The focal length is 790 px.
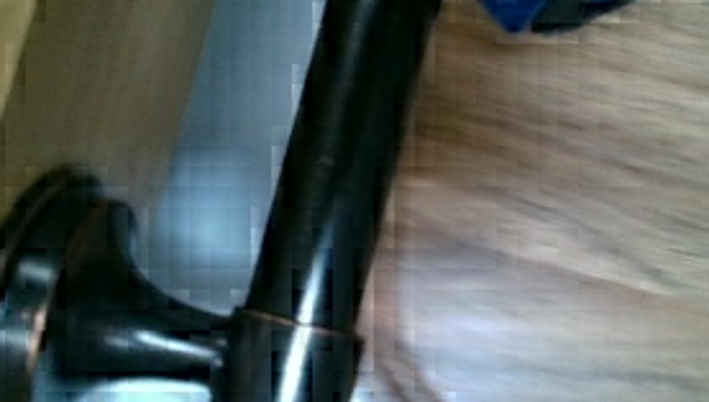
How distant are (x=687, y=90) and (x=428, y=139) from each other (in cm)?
7.2

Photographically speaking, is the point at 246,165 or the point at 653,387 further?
the point at 246,165

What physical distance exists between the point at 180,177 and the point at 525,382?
0.372 ft

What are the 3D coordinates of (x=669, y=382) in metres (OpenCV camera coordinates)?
(0.085, 0.049, 0.210)

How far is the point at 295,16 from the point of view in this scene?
0.235 m

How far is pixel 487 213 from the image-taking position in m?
0.217

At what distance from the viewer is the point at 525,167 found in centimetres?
21.8

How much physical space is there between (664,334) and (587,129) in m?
0.059

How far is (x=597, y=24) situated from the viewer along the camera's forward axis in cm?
22.1

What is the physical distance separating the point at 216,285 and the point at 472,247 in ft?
0.242

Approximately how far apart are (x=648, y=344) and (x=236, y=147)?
0.419 ft

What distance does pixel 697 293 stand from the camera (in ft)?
0.694

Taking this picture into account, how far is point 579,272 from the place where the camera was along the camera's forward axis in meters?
0.214

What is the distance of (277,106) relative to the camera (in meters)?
0.232

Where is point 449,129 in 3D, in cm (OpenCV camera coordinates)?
(2.7, -2.0, 22.1)

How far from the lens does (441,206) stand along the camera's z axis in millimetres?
218

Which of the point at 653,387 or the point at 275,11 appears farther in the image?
the point at 275,11

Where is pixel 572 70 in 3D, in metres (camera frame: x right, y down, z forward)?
(0.061, -0.036, 0.220)

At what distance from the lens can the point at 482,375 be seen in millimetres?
213
